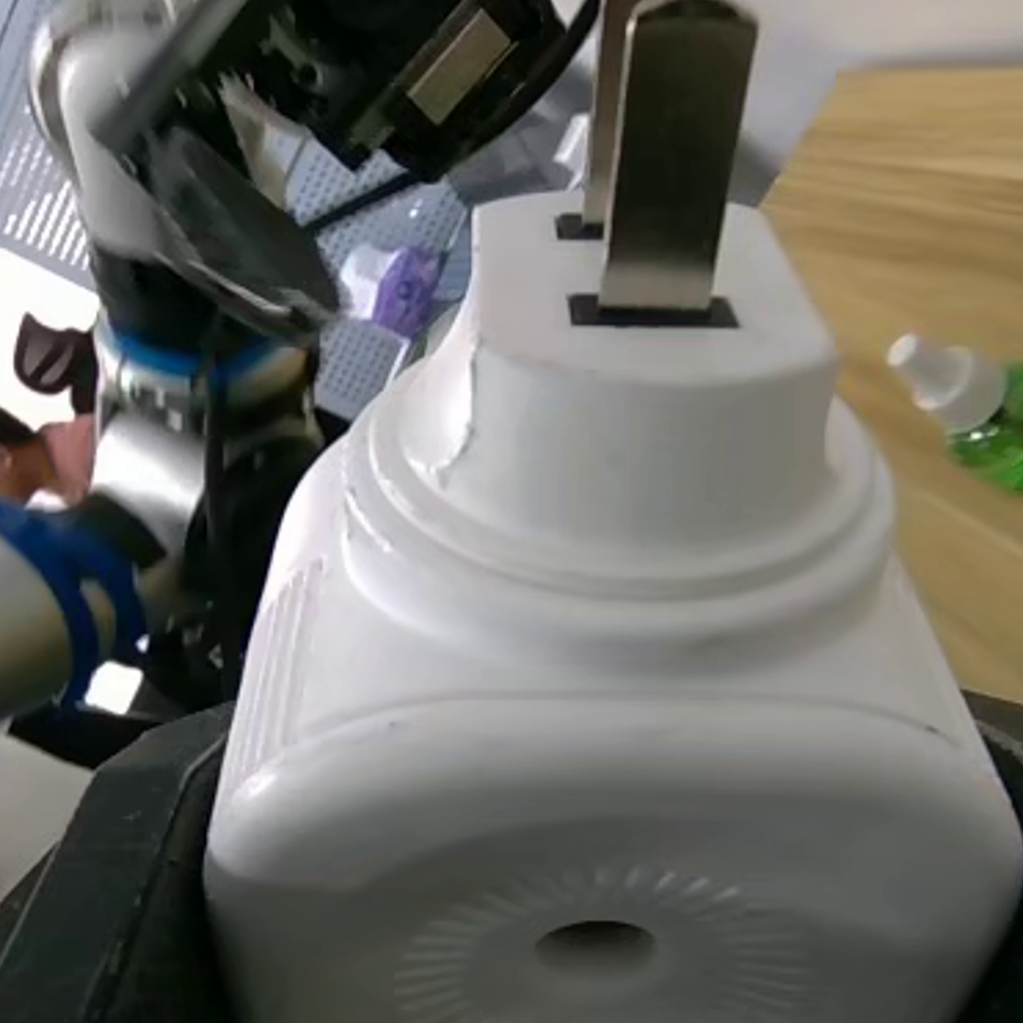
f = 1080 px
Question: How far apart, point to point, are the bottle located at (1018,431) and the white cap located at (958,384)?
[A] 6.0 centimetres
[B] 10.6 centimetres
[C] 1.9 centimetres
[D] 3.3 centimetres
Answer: [D] 3.3 centimetres

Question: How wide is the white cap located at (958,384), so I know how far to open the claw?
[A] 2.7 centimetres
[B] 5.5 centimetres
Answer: [A] 2.7 centimetres

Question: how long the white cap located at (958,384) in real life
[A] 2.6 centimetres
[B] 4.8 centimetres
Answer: [B] 4.8 centimetres

